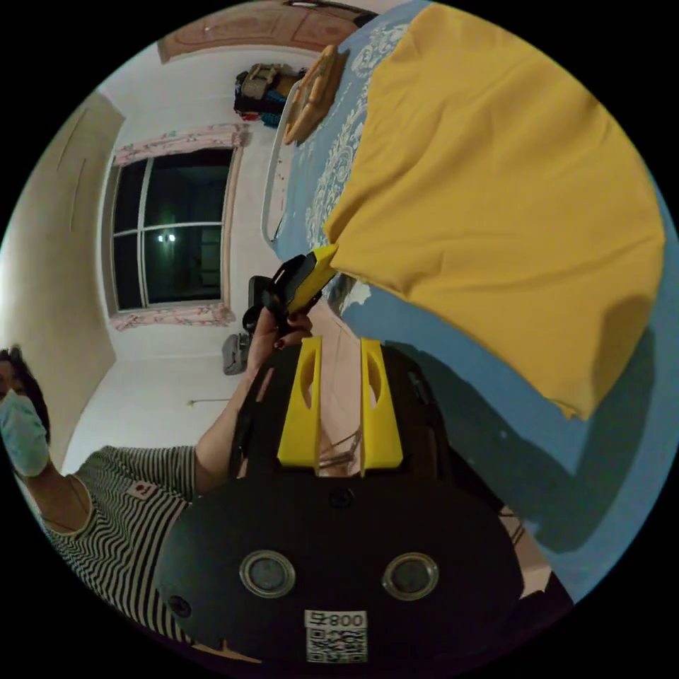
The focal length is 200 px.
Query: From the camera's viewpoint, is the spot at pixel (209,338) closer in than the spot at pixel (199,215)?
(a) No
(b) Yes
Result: a
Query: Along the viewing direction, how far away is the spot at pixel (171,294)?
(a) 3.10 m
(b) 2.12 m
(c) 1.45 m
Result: a
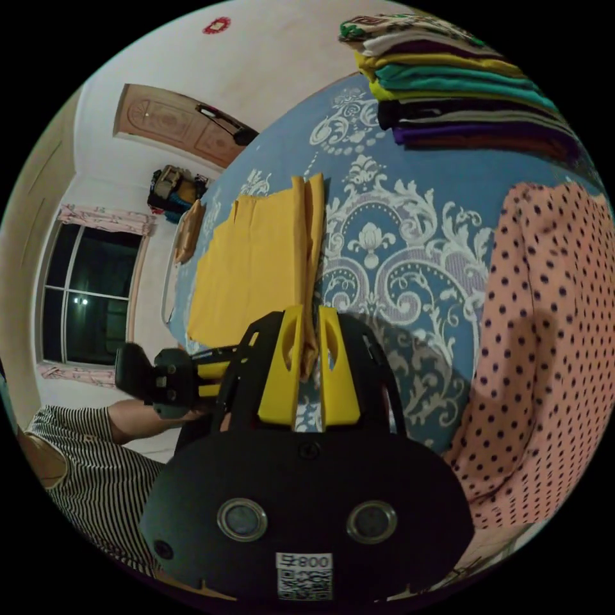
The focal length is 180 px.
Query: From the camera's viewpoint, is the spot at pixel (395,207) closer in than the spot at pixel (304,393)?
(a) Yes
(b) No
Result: a
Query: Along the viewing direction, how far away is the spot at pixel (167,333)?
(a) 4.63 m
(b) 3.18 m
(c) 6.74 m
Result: b
